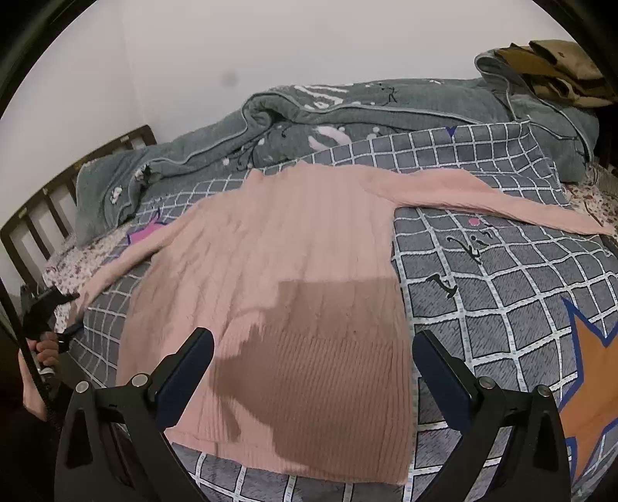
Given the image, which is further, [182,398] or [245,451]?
[245,451]

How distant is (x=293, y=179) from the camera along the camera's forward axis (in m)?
0.434

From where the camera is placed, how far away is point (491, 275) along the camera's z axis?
17.0 cm

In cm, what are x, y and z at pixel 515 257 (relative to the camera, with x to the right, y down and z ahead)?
(20.2, -0.6, 17.5)

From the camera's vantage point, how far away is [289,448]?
5.03 inches

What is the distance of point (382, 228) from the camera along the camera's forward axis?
10.36 inches

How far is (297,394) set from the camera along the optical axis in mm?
147

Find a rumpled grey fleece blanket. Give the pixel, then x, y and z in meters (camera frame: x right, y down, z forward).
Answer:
[348, 116], at (0.078, -0.324, 0.452)

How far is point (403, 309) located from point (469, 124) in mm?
438

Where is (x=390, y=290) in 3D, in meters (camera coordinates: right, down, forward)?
(0.063, 0.023, 0.188)

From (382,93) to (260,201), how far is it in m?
0.407

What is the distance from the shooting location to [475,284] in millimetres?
169

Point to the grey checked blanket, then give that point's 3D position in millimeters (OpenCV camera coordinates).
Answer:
[502,294], at (158, 25, 152)

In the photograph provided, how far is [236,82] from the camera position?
74.5cm

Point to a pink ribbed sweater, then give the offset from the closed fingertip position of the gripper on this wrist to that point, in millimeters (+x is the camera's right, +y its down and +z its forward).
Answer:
(294, 270), offset (-19, -29, 101)

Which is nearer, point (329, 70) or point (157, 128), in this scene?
point (329, 70)

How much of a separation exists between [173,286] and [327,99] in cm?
57.9

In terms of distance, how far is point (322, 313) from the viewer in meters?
0.186

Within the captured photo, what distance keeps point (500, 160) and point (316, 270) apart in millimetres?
447

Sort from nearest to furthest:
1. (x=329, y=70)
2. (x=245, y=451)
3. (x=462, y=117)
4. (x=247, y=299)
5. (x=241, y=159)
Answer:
(x=245, y=451) → (x=247, y=299) → (x=462, y=117) → (x=241, y=159) → (x=329, y=70)
